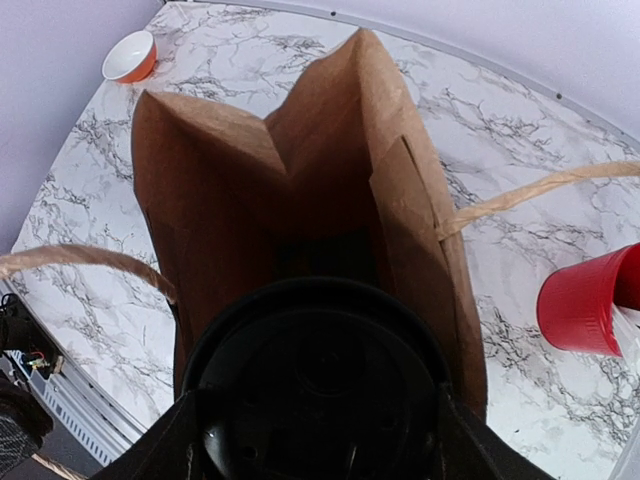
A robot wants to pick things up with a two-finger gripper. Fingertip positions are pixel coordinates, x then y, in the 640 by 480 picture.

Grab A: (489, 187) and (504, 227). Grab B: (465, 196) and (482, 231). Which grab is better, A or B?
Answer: B

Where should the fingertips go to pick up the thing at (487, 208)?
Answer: [[474, 197], [486, 225]]

